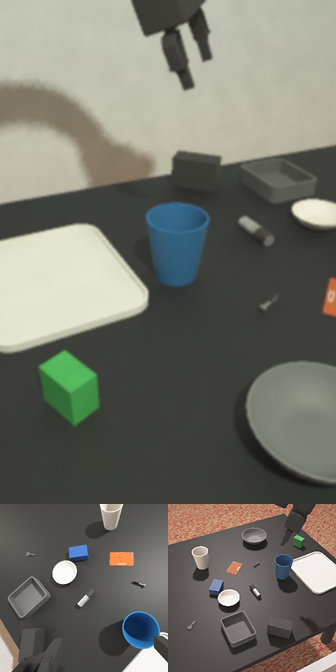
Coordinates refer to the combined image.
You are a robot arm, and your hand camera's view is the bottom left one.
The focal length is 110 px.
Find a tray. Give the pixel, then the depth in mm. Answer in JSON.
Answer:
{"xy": [29, 597], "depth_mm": 451}

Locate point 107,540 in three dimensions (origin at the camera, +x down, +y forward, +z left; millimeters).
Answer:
(-190, 454, -92)

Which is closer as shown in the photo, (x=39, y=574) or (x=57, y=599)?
(x=57, y=599)

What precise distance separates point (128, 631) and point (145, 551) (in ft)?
0.951

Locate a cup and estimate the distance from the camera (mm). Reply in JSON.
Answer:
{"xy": [140, 629], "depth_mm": 349}

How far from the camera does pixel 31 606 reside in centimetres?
44.1

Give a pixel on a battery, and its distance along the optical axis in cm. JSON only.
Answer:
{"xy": [86, 598], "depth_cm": 39.0}

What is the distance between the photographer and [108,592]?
40.1 cm

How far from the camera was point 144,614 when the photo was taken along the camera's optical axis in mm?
289

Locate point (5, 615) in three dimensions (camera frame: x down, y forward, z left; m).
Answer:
(0.106, 0.454, 0.298)

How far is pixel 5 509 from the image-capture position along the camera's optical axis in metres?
0.608

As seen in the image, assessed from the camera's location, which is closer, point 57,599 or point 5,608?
point 57,599

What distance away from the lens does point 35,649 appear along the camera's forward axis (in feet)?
1.159

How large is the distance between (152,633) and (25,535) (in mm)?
621

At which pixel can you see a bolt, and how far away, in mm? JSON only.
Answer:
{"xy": [140, 584], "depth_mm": 379}

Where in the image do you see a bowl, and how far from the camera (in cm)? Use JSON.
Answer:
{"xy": [64, 572], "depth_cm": 44.9}

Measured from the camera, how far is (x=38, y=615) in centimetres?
42.9

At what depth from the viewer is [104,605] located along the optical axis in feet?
1.286

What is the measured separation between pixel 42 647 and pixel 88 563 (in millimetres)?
337

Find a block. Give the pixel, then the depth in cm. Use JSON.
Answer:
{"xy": [31, 642], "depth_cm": 35.0}

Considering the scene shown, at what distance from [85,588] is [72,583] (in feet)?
0.168

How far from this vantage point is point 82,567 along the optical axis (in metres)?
0.444
